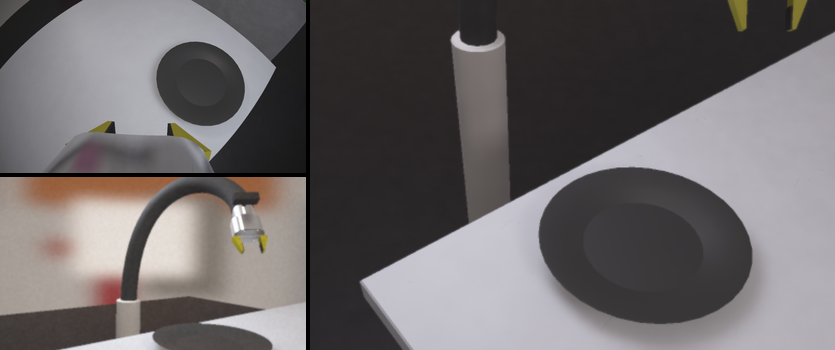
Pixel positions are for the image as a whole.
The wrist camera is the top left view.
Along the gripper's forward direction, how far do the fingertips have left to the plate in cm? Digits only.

23.3

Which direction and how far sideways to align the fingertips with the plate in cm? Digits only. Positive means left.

-13.0

